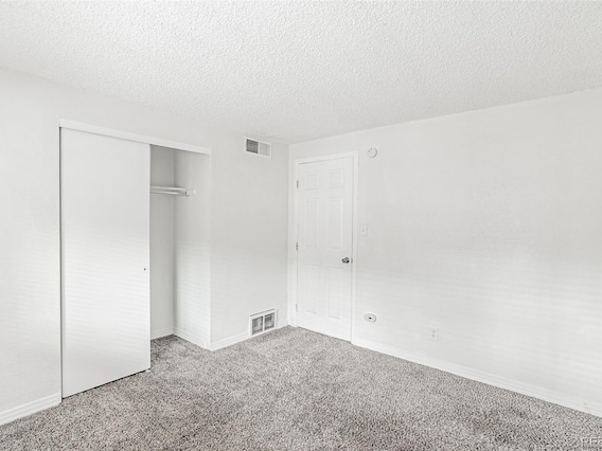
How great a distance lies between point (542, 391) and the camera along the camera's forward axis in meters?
2.57

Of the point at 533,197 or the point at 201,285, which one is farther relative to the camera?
the point at 201,285

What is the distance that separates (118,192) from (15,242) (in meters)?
0.76

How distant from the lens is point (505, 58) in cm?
196

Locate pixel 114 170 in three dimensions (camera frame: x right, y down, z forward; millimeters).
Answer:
(-1505, -442, 2803)

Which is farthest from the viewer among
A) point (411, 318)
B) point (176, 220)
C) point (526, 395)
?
point (176, 220)

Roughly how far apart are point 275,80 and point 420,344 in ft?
8.73

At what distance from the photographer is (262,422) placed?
2.28 metres

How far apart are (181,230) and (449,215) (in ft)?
9.17

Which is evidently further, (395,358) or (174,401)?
(395,358)

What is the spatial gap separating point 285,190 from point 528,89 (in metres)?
2.69

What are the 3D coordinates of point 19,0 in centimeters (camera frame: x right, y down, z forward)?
(-125, -100, 155)

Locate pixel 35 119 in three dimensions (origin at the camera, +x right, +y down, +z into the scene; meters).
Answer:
(-1.82, -0.73, 2.40)

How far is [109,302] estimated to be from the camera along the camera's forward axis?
2808 millimetres

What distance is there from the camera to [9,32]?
1.83 meters

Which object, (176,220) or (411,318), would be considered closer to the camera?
(411,318)

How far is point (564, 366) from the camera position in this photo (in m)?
2.49

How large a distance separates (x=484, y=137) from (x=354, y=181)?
133cm

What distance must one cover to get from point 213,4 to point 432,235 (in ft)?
8.33

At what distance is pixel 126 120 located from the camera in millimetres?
2856

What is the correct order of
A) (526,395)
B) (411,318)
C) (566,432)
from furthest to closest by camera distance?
1. (411,318)
2. (526,395)
3. (566,432)

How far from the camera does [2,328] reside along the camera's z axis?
2286mm

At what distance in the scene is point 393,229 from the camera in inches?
134
